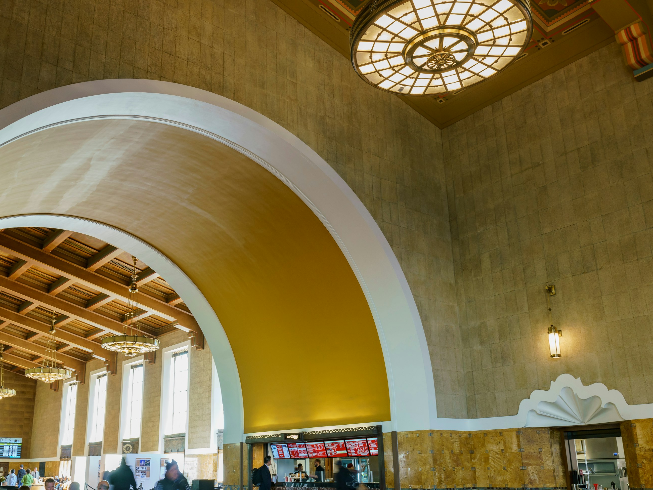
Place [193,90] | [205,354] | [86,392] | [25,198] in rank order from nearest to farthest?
[193,90]
[25,198]
[205,354]
[86,392]

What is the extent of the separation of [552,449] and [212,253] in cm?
704

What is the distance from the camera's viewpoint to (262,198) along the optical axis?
35.2ft

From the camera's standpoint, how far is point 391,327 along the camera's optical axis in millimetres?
10666

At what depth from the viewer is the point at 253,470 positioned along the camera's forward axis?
41.1ft

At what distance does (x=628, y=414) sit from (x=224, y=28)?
815 cm

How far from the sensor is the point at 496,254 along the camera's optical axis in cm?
1131

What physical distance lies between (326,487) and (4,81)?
359 inches

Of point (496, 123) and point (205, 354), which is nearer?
point (496, 123)

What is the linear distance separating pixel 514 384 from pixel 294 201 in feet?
15.7

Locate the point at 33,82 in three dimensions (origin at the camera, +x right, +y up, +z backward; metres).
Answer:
(-3.39, 1.88, -6.98)

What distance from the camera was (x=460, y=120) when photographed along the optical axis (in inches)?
493

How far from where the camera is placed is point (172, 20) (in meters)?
8.62

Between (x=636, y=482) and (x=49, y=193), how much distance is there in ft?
33.2

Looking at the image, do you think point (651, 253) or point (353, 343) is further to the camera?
point (353, 343)

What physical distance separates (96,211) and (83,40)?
15.3 ft

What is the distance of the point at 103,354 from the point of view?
2489cm

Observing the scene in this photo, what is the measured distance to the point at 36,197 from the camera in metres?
10.3

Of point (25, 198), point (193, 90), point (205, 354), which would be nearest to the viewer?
point (193, 90)

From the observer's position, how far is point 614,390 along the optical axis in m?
9.44

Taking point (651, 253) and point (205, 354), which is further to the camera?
point (205, 354)

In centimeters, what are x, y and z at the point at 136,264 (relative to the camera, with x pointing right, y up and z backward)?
(-540, -56, -1720)

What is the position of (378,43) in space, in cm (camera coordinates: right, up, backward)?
(60, 241, -765)
